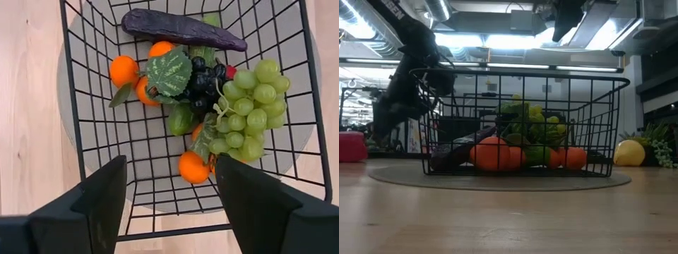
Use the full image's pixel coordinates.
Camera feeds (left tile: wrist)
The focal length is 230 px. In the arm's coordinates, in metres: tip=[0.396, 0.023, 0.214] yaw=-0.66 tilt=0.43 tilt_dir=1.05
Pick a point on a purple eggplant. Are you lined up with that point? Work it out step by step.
Purple eggplant: at (181, 29)
Spot straight below the gripper: (168, 149)
Error right in the picture ≈ 0.015 m
Error up in the picture ≈ 0.153 m
Picture right, in the arm's axes = (cos(yaw), sin(yaw)) = (cos(-0.66), sin(-0.66)) = (0.790, -0.613)
Picture up, in the arm's axes = (-sin(yaw), cos(yaw)) = (0.613, 0.790)
Move = error right × picture right + error up × picture up = 0.015 × (0.790, -0.613) + 0.153 × (0.613, 0.790) = (0.106, 0.112) m
New position = tip + move = (0.396, 0.023) + (0.106, 0.112) = (0.502, 0.135) m
Length of the move = √(0.106² + 0.112²) = 0.154 m
Lined up (within 0.02 m)? 0.154 ≥ 0.02, so no
